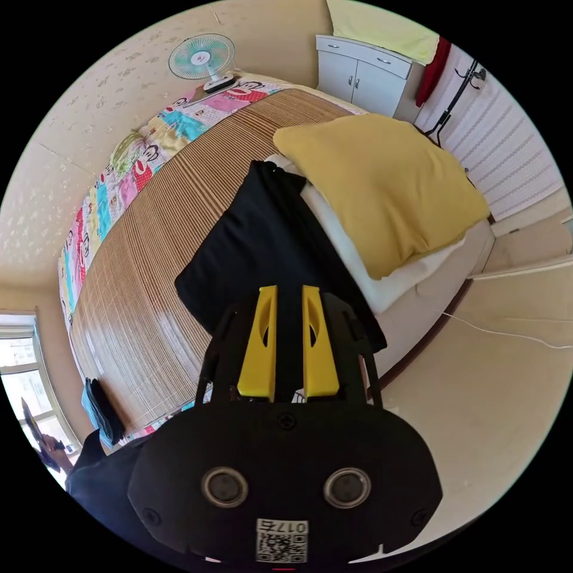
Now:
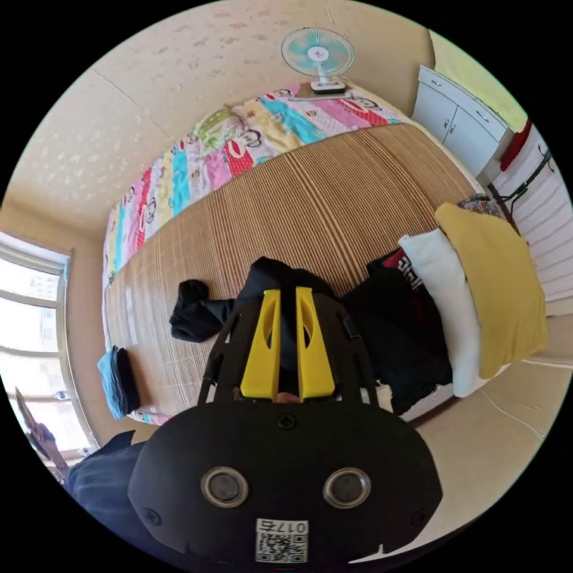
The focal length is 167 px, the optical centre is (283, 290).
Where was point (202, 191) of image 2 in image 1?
[119, 213]
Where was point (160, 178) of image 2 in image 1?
[89, 213]
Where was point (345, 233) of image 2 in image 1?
[223, 204]
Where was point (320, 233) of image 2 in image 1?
[203, 213]
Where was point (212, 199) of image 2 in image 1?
[126, 217]
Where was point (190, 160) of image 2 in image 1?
[109, 190]
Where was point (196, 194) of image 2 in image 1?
[114, 217]
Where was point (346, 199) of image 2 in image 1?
[223, 175]
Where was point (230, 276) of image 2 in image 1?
[145, 276]
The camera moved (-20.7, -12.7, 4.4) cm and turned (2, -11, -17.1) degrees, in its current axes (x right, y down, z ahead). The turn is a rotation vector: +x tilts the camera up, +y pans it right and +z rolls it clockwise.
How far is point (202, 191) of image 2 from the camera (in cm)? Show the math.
Match in image 1: (119, 213)
Lens distortion: too large to triangulate
Estimated depth ≈ 71.5 cm
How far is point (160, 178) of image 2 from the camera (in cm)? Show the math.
Match in image 1: (89, 213)
Lens distortion: too large to triangulate
Estimated depth ≈ 87.8 cm
